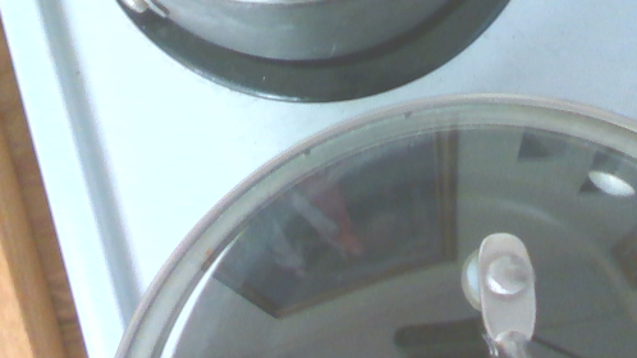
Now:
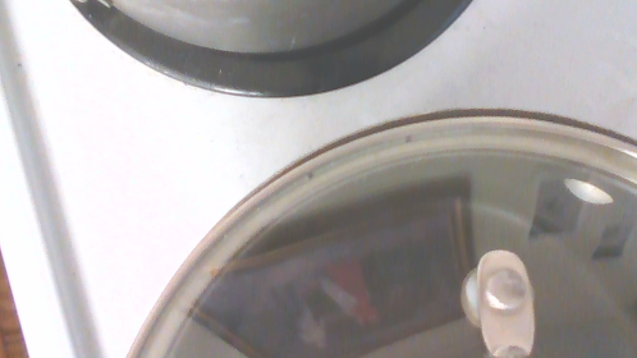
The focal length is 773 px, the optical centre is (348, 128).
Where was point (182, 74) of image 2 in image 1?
[228, 81]
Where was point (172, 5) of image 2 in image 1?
[225, 13]
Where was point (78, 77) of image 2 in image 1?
[132, 83]
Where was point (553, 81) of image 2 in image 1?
[580, 87]
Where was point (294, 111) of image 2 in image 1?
[333, 116]
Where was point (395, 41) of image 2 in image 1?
[429, 49]
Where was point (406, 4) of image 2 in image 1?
[439, 14]
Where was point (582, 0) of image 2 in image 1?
[608, 10]
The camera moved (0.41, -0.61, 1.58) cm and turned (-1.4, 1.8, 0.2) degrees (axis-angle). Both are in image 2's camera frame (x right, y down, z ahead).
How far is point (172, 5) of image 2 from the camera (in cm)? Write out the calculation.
Same point in image 1: (225, 13)
Lens distortion: small
Corrected for the turn = (225, 13) rotated by (1.4, -1.8, -0.2) degrees = (199, -7)
Disparity in x = 199 - 172 = 27 px
Pixels from centre = 199 - 348 = -149 px
Depth = (focal length * move right - pixels from centre * move ahead) / disparity = (773 * 0.41 - (-149) * 1.58) / 27 = (316.93 - (-235.42)) / 27 = 552.35 / 27 = 20.5 cm
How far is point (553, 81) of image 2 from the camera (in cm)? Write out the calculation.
Same point in image 1: (580, 87)
Lens distortion: small
Corrected for the turn = (580, 87) rotated by (1.4, -1.8, -0.2) degrees = (554, 68)
Disparity in y = 68 - 81 = -13 px
Pixels from centre = 68 - 128 = -60 px
Depth = (focal length * move down - pixels from centre * move ahead) / disparity = (773 * (-0.61) - (-60) * 1.58) / (-13) = (-471.53 - (-94.8)) / (-13) = -376.73 / (-13) = 29.0 cm
